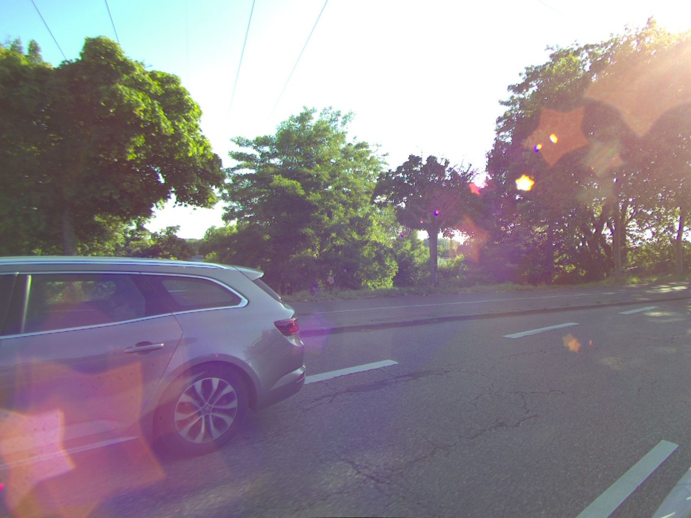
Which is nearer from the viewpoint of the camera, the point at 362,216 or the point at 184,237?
the point at 184,237

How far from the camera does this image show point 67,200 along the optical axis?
29.7 feet

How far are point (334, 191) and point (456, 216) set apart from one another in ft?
47.2

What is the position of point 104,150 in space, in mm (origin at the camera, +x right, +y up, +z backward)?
(-4678, 2026, -8497)

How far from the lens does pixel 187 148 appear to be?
9261 mm

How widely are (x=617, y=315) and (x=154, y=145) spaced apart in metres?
11.5

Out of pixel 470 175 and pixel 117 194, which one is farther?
pixel 470 175

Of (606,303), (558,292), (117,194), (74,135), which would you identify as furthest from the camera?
(558,292)

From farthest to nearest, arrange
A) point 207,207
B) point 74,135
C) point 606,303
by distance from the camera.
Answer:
point 606,303 > point 207,207 > point 74,135

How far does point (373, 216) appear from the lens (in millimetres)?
33393

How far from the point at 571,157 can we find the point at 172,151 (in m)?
18.1

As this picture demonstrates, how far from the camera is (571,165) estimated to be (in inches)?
779

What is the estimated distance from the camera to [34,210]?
8.81 m

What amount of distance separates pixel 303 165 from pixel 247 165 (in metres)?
3.66

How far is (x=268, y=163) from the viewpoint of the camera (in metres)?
28.6

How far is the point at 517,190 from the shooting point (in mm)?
36944

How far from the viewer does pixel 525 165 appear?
1111 inches

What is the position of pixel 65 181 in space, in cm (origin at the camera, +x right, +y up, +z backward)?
(-566, 151, -887)

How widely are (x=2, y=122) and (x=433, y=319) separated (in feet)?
29.3

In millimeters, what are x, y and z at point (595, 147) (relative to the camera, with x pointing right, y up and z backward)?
(10992, 4718, -18436)

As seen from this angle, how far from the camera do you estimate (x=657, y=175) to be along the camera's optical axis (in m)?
17.5

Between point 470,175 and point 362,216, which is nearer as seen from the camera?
point 470,175

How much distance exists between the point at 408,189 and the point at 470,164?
266 cm
